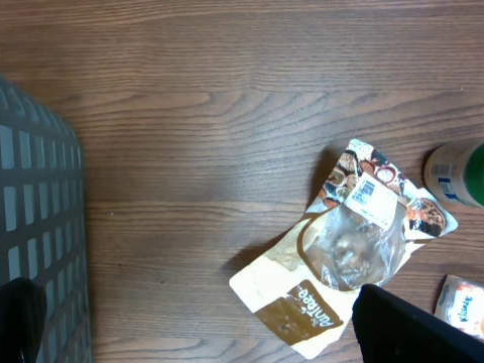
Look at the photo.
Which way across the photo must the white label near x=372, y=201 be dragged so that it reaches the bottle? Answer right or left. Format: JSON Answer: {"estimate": "right"}
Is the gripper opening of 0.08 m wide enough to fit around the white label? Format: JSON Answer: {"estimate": true}
